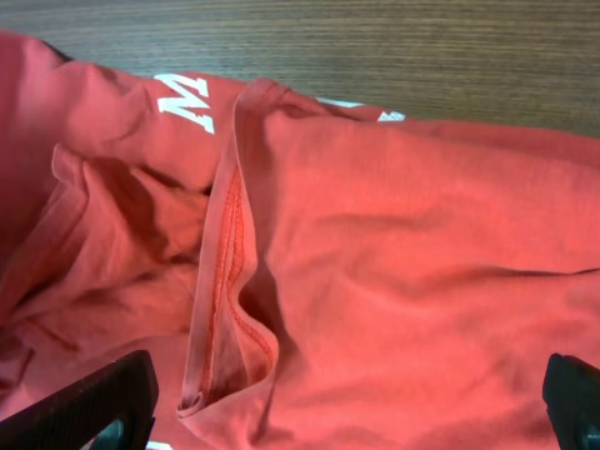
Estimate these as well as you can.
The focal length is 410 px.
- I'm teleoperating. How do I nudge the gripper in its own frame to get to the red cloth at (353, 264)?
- 0.3 centimetres to the left / 3.4 centimetres down / 10.9 centimetres forward
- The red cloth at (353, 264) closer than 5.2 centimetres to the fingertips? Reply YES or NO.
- NO
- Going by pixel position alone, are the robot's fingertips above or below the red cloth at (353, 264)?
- below
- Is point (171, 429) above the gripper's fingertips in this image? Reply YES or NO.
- NO
